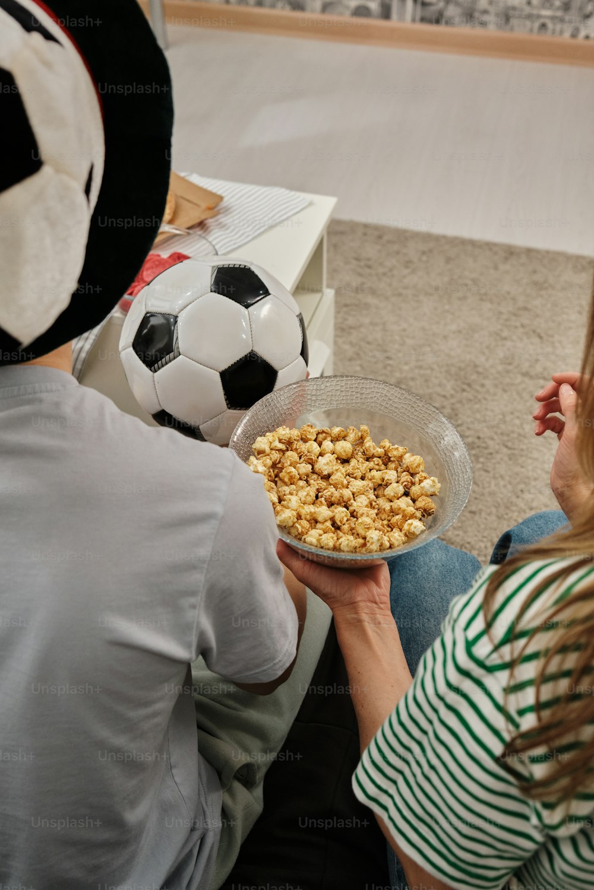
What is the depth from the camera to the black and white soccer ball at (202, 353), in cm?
110.4
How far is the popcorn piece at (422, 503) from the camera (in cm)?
95.3
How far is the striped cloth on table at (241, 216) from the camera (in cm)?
153.7
